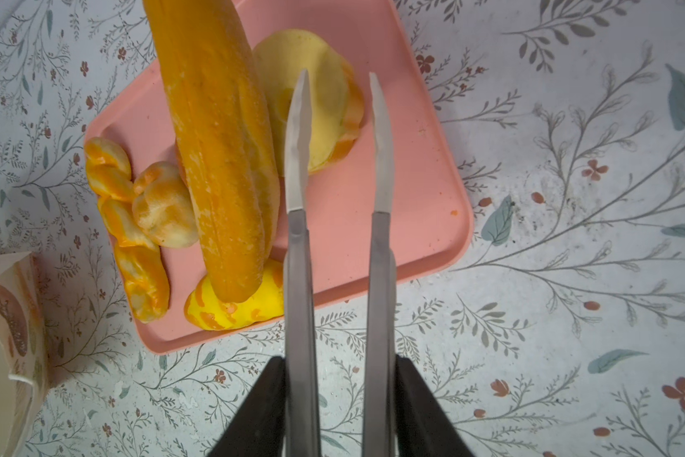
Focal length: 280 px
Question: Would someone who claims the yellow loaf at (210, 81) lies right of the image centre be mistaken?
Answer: yes

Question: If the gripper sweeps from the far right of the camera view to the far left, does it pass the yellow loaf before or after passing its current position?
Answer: after

